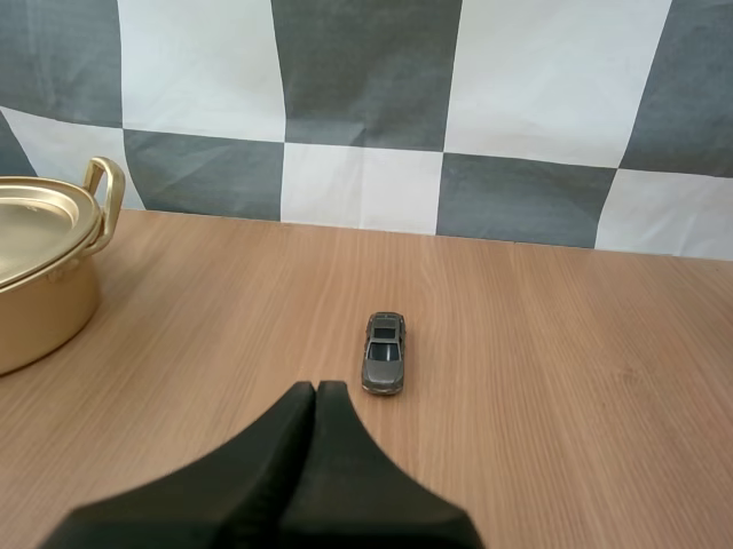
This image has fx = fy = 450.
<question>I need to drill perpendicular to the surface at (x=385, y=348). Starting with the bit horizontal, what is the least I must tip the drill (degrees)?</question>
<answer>71</answer>
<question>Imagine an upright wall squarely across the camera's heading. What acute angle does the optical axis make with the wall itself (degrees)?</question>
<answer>55</answer>
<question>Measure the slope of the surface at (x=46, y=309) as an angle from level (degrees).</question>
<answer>78</answer>
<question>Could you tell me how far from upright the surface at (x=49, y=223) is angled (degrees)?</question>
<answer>85</answer>
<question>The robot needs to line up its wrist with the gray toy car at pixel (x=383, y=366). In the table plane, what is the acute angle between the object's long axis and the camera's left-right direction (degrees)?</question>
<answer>85</answer>
